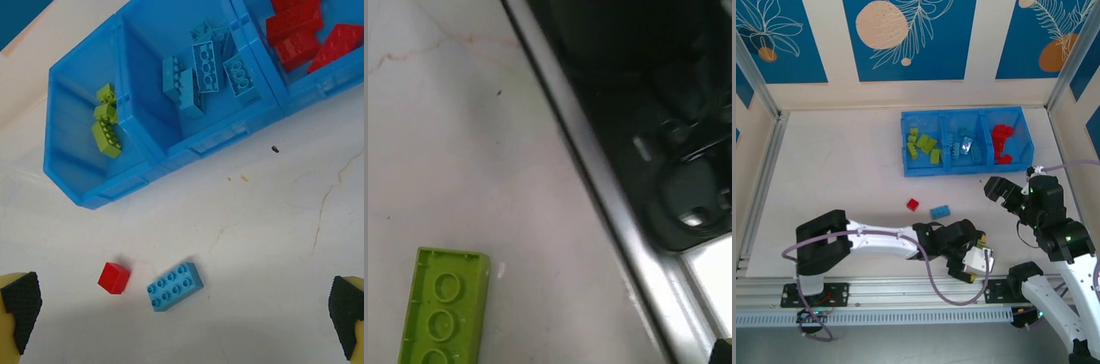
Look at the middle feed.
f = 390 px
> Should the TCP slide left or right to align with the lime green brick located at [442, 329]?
left
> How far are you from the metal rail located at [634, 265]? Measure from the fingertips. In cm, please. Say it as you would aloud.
eight centimetres
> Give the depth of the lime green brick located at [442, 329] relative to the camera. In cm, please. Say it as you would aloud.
seventeen centimetres
